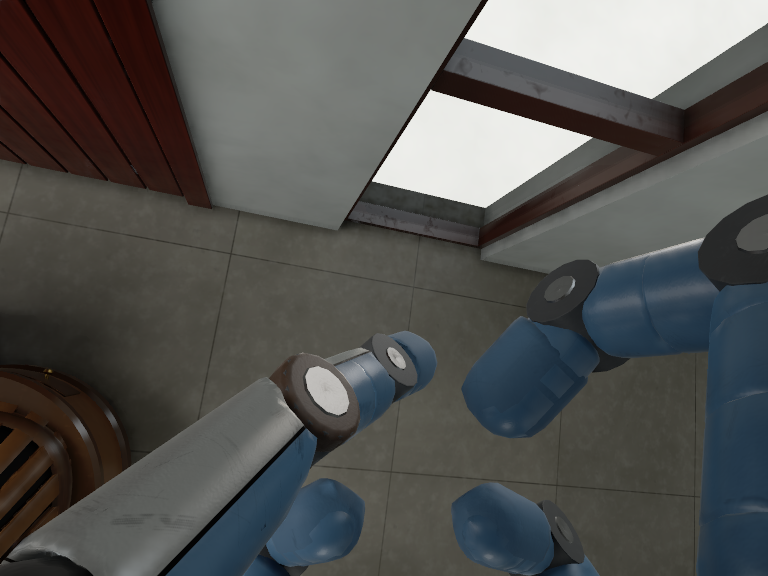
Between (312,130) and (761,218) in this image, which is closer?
(761,218)

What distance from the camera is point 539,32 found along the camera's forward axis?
192.9 cm

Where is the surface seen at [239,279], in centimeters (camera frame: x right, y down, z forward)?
(-45.3, -2.7, 144.2)

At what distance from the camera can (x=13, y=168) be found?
1.322 metres

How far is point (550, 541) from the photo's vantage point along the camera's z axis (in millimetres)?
136

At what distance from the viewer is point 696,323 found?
8.2 cm

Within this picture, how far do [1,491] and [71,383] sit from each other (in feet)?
1.299

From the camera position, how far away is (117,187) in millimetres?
1387

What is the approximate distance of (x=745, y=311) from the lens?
0.066 m

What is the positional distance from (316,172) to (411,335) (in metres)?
0.998

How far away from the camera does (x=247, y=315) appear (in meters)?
1.433

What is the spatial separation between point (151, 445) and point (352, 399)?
143.9 cm

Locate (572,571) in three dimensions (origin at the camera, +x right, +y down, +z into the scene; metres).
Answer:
(0.056, 0.084, 0.136)

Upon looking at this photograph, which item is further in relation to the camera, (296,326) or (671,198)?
(296,326)

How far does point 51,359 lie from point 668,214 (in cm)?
164.4

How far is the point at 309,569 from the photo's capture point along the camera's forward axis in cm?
137.5

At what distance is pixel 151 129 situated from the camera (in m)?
1.001

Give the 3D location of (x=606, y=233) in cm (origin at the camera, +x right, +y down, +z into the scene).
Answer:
(60.2, -14.8, 124.5)

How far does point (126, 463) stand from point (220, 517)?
1427 millimetres

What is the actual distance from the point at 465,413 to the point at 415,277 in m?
0.496

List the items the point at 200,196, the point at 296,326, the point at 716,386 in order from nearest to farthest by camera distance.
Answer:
the point at 716,386 → the point at 200,196 → the point at 296,326

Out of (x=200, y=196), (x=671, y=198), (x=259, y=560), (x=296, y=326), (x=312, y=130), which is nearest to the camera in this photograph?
(x=259, y=560)
